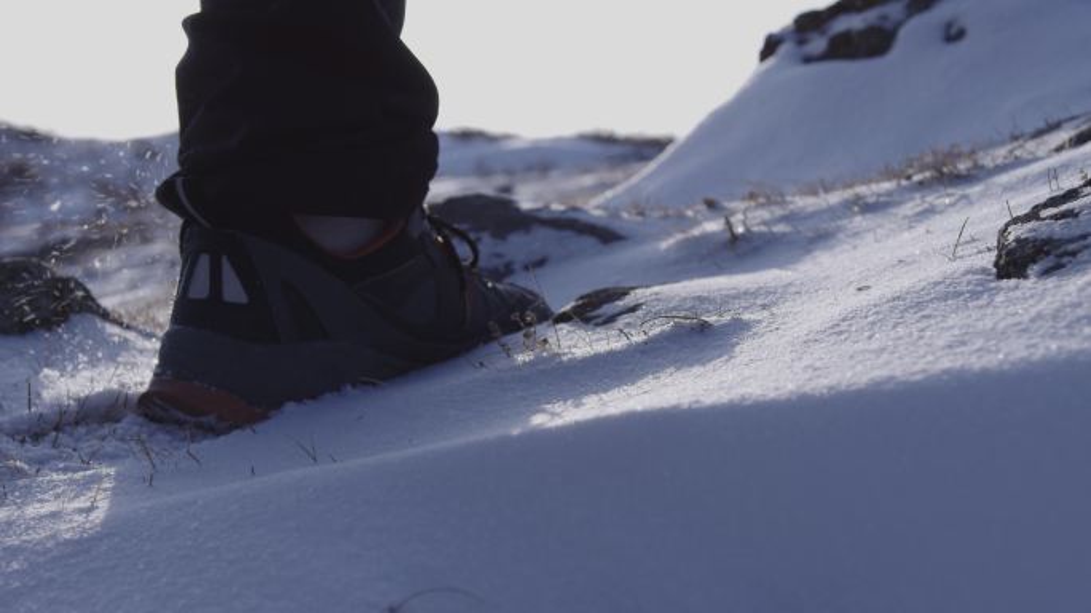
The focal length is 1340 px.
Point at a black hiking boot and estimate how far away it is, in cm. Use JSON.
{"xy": [318, 320], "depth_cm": 91.7}
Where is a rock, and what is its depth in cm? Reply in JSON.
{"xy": [512, 219], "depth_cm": 204.7}
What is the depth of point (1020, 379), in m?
0.607
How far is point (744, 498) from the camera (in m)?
0.606
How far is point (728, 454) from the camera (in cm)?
62.2
